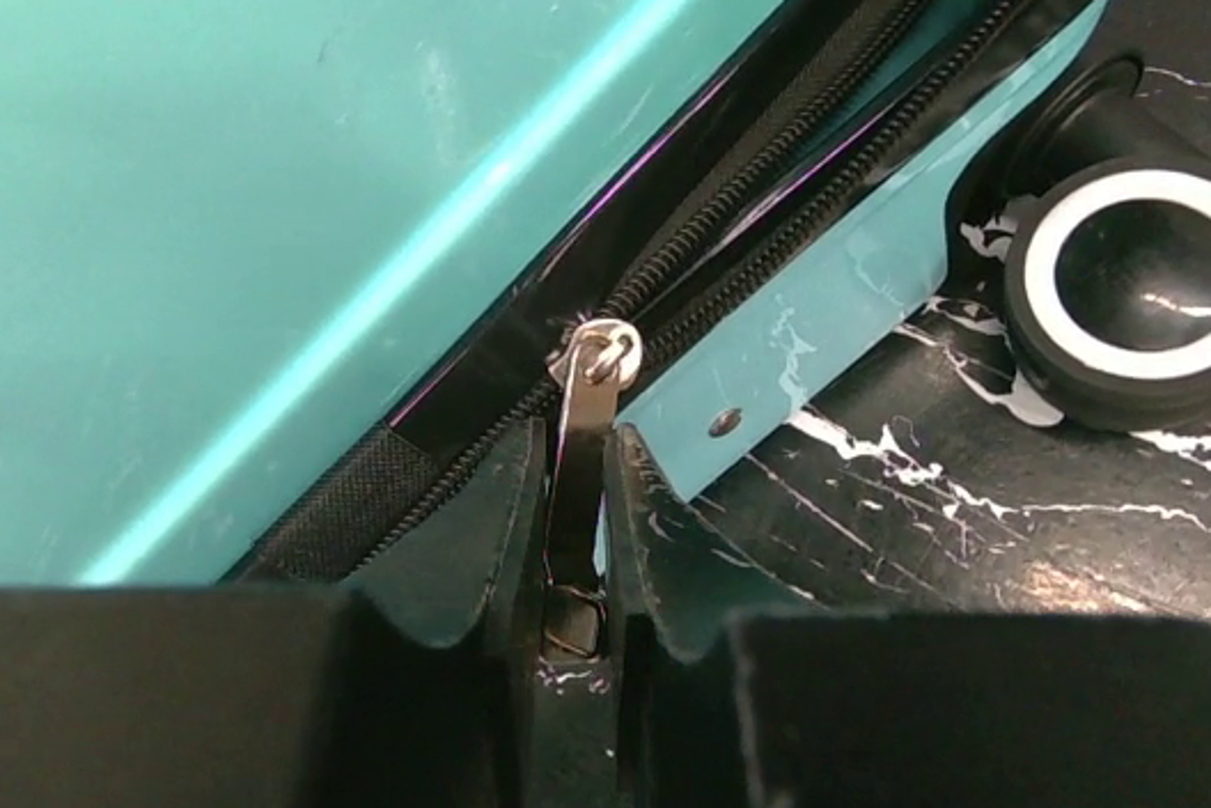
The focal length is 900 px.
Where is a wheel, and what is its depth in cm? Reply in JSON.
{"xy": [1150, 292], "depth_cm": 18.6}
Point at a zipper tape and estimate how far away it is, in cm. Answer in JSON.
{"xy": [342, 499], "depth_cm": 15.1}
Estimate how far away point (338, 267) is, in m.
0.13
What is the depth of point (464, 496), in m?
0.10
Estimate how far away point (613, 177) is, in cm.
13.9
